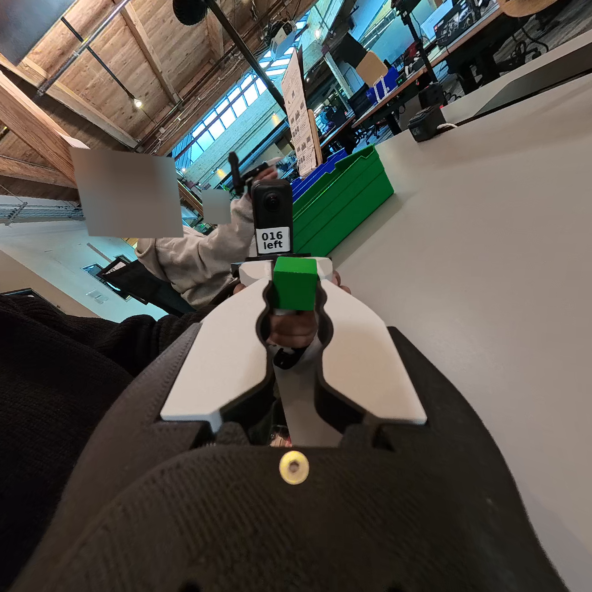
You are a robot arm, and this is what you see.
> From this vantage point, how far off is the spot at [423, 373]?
That's 3.0 in.
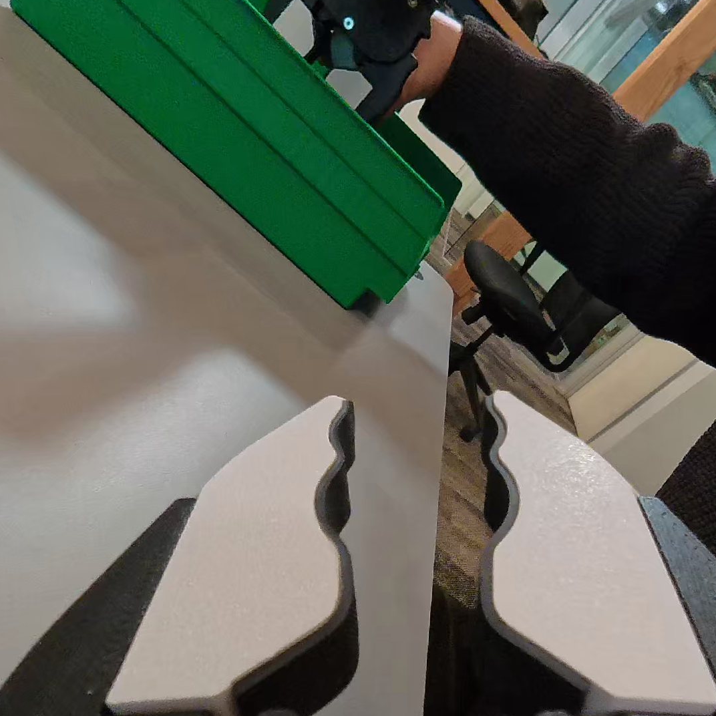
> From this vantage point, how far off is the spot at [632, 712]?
That's 2.0 in.
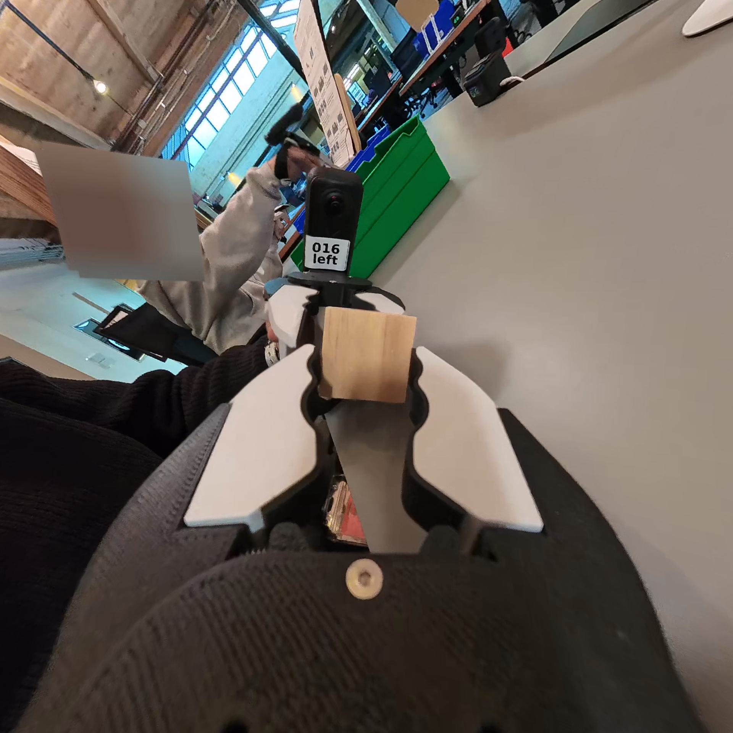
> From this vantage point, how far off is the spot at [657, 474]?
That's 4.9 in.
